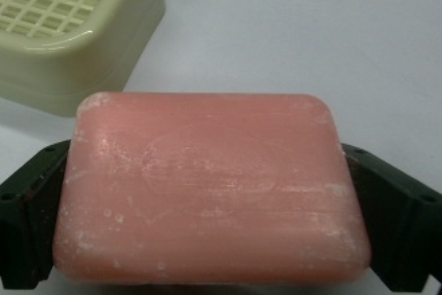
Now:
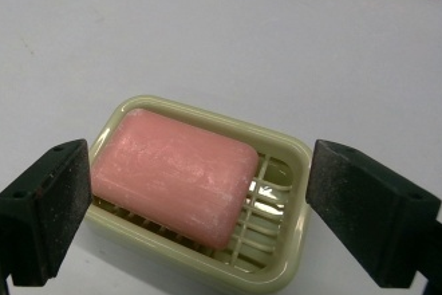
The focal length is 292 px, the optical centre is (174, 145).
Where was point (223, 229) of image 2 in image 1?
moved
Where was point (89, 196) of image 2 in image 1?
on the gripper
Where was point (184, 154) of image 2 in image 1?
moved
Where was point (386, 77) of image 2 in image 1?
out of view
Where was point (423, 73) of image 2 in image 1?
out of view
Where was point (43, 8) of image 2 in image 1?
out of view
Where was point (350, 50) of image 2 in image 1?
out of view
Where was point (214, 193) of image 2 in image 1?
moved
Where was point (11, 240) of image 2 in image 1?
on the gripper
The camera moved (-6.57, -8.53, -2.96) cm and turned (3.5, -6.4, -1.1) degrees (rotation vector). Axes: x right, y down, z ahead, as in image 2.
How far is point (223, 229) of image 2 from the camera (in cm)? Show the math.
Match in image 1: it moved, so can't triangulate
Depth by eye ≈ 13.1 cm
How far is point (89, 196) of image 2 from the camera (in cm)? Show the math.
Match in image 1: it moves with the camera, so can't triangulate
Depth by eye ≈ 9.4 cm
